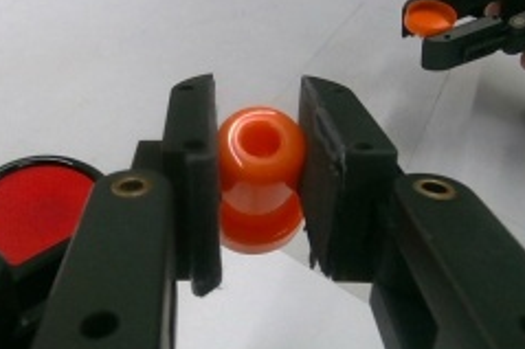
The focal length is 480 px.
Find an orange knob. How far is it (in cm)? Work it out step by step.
Location: (260, 139)
Edge pixels: (261, 106), (261, 251)
Apparent span = 251 - 106 = 145 px
Actual span ≈ 3.3 cm
Depth = focal length · actual span / apparent span = 480 · 3.3 / 145 = 10.9 cm
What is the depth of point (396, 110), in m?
0.329
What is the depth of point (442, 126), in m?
0.327
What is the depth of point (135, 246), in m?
0.063
